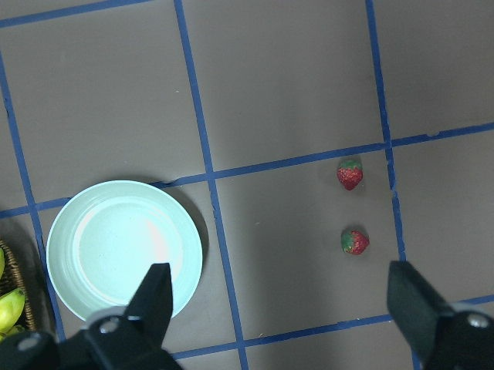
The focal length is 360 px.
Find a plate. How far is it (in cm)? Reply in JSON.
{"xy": [119, 227], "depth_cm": 45.7}
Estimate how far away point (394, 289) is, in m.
0.139
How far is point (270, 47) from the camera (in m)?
0.448
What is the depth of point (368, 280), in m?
0.481
